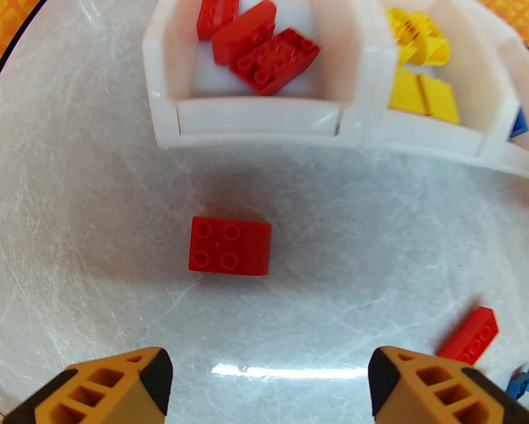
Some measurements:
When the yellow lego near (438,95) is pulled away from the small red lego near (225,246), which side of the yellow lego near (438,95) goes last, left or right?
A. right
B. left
B
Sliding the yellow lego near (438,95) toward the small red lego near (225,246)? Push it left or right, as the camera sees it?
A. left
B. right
A
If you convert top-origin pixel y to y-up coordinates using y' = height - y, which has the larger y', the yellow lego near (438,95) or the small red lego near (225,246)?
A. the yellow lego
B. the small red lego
A
